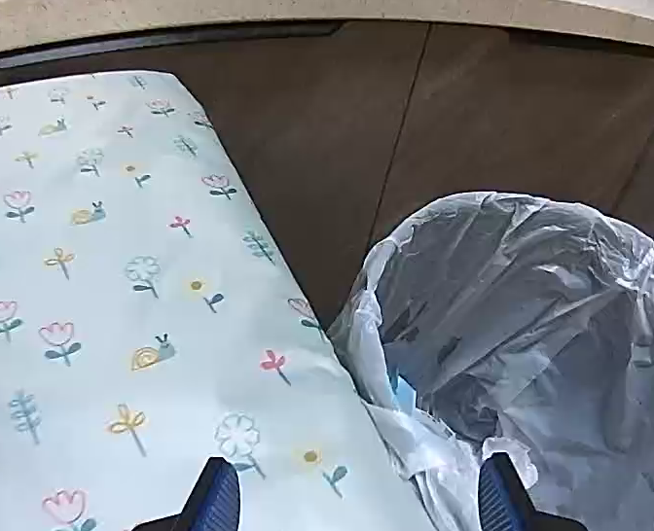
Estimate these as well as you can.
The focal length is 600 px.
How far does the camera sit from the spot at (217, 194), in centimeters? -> Approx. 31.3 cm
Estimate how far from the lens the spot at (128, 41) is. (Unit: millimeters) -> Approx. 412 mm
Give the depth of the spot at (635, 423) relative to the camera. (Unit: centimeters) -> Approx. 37.0 cm
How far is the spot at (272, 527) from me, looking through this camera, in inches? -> Approx. 7.3 in
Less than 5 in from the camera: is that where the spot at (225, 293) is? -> No
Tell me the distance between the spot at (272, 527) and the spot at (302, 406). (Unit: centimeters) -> Approx. 5.2 cm
